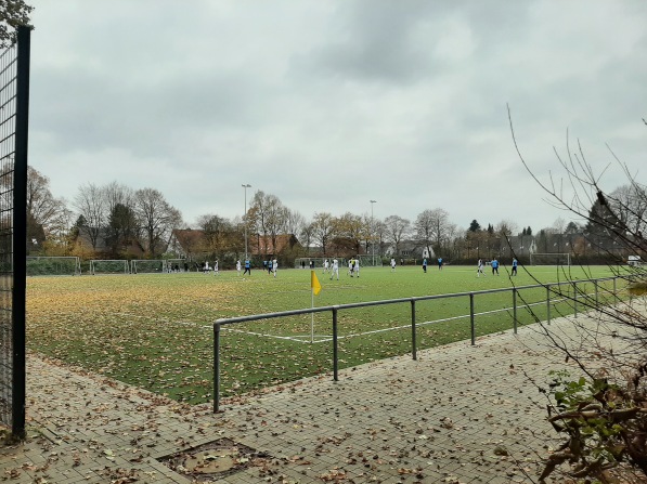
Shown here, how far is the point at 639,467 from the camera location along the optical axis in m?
1.99

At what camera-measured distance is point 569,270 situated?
320 centimetres

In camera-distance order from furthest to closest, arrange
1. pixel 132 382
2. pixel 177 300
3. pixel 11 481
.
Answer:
pixel 177 300 → pixel 132 382 → pixel 11 481

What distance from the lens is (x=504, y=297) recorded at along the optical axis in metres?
11.4

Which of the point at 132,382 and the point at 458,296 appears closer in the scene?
the point at 132,382

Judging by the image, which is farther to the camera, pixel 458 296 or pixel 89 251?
pixel 89 251

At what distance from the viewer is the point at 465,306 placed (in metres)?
10.3

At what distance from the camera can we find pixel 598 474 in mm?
1983

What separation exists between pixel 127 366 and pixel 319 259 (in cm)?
6772

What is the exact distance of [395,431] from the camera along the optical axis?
5001 millimetres

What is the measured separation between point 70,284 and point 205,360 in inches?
1215

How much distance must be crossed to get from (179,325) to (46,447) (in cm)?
933

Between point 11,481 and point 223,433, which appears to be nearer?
point 11,481

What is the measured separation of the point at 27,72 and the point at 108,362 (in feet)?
19.0

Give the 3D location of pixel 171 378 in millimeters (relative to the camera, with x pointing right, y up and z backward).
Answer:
(-2330, -2098, -7715)

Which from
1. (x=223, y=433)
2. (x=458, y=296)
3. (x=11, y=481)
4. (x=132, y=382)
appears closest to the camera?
(x=11, y=481)

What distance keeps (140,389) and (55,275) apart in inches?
1964

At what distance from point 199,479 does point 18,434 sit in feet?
6.84

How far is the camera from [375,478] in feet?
13.0

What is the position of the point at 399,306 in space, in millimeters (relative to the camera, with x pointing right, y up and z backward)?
(1587, -1363, -10512)

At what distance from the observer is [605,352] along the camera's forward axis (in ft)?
9.65

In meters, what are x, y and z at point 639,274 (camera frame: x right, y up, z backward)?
(1.61, -0.17, -2.55)

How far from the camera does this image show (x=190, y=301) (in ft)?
70.4
